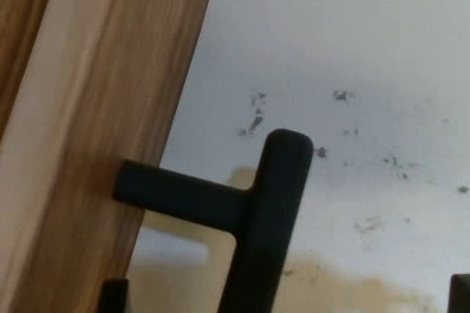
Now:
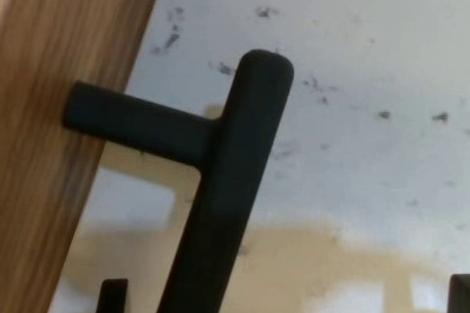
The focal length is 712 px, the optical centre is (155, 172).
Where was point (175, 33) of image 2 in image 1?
[258, 116]
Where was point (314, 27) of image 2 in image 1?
[389, 106]
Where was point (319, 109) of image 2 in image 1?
[398, 181]
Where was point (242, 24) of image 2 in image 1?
[321, 104]
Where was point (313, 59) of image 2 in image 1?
[390, 136]
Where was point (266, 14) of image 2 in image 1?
[343, 95]
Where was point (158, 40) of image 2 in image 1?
[242, 123]
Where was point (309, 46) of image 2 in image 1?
[385, 124]
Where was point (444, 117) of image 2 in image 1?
out of view
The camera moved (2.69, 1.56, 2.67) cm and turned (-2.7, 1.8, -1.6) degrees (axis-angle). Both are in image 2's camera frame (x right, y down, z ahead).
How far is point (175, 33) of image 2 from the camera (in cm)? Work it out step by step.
In image 1: (258, 116)
Lens distortion: small
Without the rotation = (258, 116) rotated by (2.7, -1.8, 1.6) degrees = (238, 85)
Disparity in x = 238 − 175 = 63 px
Pixels from centre = 238 − 155 = 83 px
Depth = (focal length × move right − pixels from centre × move ahead) / disparity = (712 × 2.69 − 83 × 2.67) / 63 = (1915.28 − 221.61) / 63 = 1693.67 / 63 = 26.9 cm
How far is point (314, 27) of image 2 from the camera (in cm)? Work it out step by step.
In image 1: (389, 106)
Lens distortion: small
Without the rotation = (389, 106) rotated by (2.7, -1.8, 1.6) degrees = (368, 79)
Disparity in x = 368 − 314 = 54 px
Pixels from centre = 368 − 155 = 213 px
Depth = (focal length × move right − pixels from centre × move ahead) / disparity = (712 × 2.69 − 213 × 2.67) / 54 = (1915.28 − 568.71) / 54 = 1346.57 / 54 = 24.9 cm
